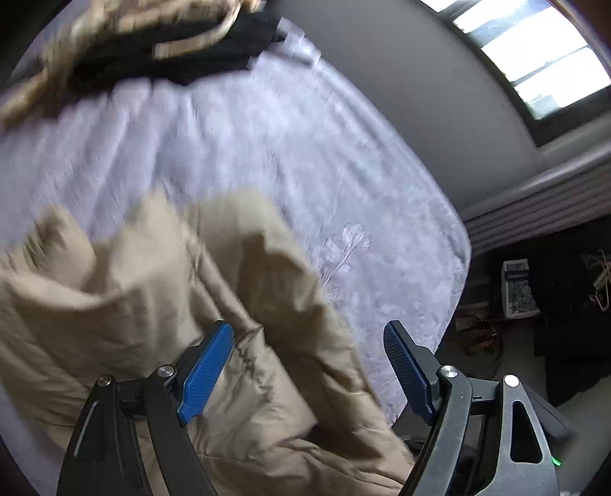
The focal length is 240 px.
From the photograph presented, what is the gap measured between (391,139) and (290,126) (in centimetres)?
28.4

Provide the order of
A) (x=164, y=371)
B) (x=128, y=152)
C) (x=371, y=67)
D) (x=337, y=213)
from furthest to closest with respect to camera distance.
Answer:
(x=371, y=67) → (x=337, y=213) → (x=128, y=152) → (x=164, y=371)

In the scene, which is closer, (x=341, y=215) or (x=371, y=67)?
(x=341, y=215)

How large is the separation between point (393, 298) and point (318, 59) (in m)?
0.637

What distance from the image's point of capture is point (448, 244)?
470 mm

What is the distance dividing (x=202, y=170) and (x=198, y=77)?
0.234m

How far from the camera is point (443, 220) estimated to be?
19.21 inches

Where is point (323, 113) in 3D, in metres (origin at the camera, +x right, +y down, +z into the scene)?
(0.033, -0.297, 0.408)

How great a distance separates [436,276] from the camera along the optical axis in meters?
0.419

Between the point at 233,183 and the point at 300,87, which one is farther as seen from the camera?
the point at 300,87

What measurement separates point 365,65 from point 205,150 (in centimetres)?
65.5

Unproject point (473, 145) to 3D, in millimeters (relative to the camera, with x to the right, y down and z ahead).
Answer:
(568, -392, 583)

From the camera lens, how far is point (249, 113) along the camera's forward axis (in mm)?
320

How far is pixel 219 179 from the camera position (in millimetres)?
276

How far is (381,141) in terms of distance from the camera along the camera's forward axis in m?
0.473

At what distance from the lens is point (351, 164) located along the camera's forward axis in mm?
402

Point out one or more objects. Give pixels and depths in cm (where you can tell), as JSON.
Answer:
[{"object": "beige puffer jacket", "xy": [160, 324]}, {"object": "blue-and-white printed box", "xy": [518, 288]}, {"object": "bed", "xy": [267, 145], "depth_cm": 32.4}]

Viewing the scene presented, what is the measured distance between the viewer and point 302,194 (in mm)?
335
